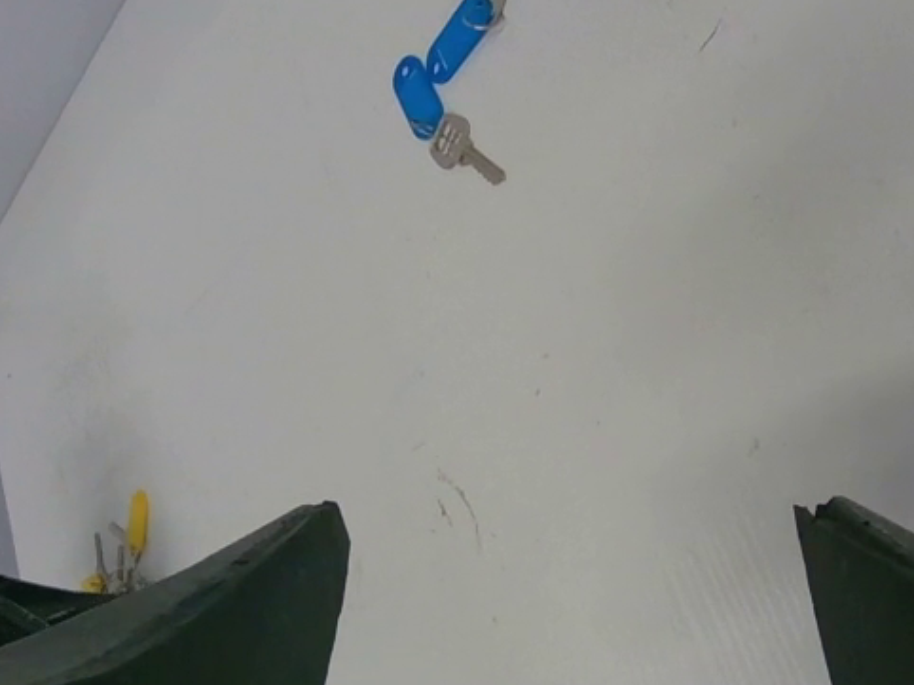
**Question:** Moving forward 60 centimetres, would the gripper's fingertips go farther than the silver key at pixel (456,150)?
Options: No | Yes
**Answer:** Yes

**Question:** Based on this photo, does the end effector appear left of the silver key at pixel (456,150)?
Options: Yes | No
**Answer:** No

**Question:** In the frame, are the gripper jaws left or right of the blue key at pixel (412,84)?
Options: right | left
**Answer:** right

